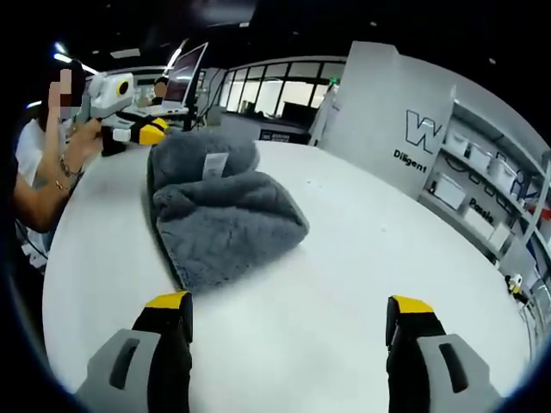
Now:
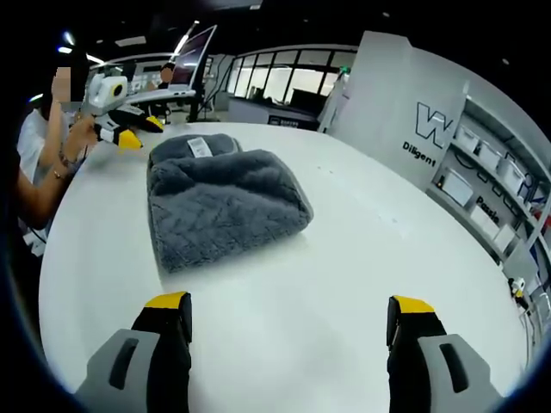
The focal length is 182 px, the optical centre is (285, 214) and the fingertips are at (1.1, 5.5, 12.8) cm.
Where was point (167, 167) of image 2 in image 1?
[171, 193]
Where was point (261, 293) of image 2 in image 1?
[264, 305]
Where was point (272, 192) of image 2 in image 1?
[270, 209]
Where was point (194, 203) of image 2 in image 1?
[203, 228]
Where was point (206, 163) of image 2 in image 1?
[206, 187]
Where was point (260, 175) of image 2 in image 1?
[258, 196]
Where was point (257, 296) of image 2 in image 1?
[261, 308]
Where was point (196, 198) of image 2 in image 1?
[204, 222]
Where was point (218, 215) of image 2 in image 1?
[229, 237]
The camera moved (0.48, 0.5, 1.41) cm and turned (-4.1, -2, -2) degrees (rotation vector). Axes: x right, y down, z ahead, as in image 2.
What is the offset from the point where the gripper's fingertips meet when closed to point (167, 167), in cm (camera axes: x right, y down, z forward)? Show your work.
Match in image 1: (171, 193)
Lens distortion: too large to triangulate
Estimated depth ~ 16.9 cm
Right of the camera ~ -13.2 cm
Down from the camera ~ -5.2 cm
Offset = (right, down, depth) - fingertips = (-13.2, -5.2, 16.9) - (1.1, 5.5, 12.8) = (-14.3, -10.7, 4.1) cm
Between the fingers? no
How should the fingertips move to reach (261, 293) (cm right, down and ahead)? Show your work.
Match in image 1: (264, 305)
Lens distortion: small
Without the rotation = (264, 305) rotated by (4.1, 2, 2) degrees = (268, 288)
Shift in x = 268 - 261 = 7 px, too small to triangulate
Estimated depth ~ 15.2 cm
Right of the camera ~ -2.2 cm
Down from the camera ~ 7.2 cm
Offset = (right, down, depth) - fingertips = (-2.2, 7.2, 15.2) - (1.1, 5.5, 12.8) = (-3.3, 1.7, 2.4) cm
Between the fingers? no
